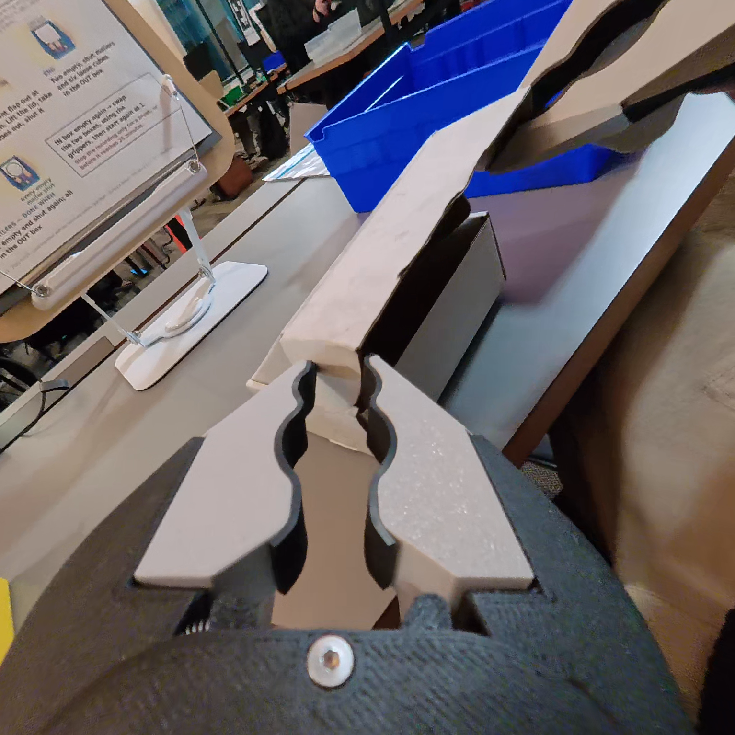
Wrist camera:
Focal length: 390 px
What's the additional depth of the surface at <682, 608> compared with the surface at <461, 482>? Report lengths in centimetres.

It's 11.2 centimeters farther away.

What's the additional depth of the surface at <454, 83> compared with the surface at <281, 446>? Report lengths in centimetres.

It's 23.1 centimeters farther away.

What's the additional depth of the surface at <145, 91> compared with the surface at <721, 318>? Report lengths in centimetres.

It's 11.6 centimeters farther away.

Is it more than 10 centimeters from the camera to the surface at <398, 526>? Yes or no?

no

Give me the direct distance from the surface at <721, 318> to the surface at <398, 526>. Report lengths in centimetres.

Roughly 30.5 centimeters.

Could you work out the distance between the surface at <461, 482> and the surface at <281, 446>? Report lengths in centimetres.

The distance is about 4.2 centimeters.

